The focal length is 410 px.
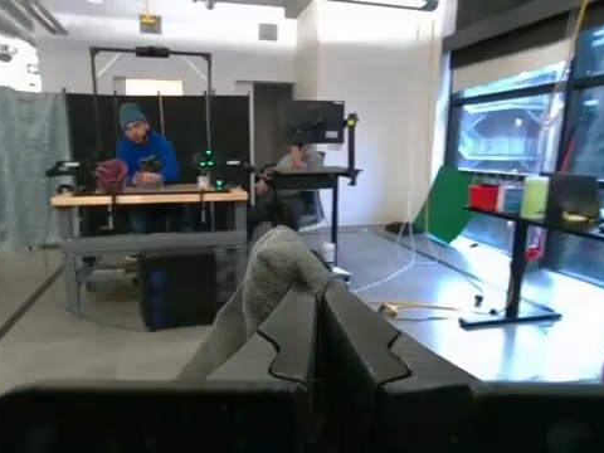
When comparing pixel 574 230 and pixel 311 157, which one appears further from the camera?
pixel 311 157

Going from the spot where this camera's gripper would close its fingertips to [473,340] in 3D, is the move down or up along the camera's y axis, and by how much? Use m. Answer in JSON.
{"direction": "down", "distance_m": 0.732}

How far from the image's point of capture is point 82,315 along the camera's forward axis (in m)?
2.819

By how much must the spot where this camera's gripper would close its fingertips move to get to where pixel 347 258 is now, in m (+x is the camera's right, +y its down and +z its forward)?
(0.479, 0.325, 4.293)

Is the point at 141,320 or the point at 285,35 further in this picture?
the point at 285,35

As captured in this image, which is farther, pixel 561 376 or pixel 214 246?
pixel 214 246

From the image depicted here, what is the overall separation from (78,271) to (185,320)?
97.1 centimetres

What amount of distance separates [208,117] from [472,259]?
325.3cm

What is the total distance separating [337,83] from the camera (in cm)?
504.9

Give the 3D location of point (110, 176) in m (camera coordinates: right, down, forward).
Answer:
(-1.315, -0.340, 2.714)

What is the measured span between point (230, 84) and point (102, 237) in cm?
319.0

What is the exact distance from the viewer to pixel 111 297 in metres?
3.192

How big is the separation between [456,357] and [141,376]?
1.825 metres

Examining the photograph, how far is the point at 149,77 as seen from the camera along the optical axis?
4541 millimetres

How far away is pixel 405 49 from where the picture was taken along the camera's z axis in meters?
5.228

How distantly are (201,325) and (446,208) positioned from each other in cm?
350.4

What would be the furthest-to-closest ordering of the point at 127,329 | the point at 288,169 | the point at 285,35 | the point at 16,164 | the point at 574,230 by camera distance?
1. the point at 285,35
2. the point at 16,164
3. the point at 288,169
4. the point at 127,329
5. the point at 574,230

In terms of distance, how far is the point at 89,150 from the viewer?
14.509ft

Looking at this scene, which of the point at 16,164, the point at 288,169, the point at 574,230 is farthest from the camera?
the point at 16,164

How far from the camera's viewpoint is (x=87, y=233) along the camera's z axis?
279.9 centimetres

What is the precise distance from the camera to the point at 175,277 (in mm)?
2667

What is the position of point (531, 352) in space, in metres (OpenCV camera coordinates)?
(1.432, 0.792, 2.601)

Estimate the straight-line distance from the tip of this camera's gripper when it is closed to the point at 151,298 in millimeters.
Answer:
2746

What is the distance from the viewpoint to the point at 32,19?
445.1 cm

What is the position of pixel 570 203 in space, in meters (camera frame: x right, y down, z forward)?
(1.477, -0.128, 2.310)

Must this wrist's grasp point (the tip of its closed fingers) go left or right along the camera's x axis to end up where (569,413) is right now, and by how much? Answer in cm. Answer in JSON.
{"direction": "right", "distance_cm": 1.9}

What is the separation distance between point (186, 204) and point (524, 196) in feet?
7.163
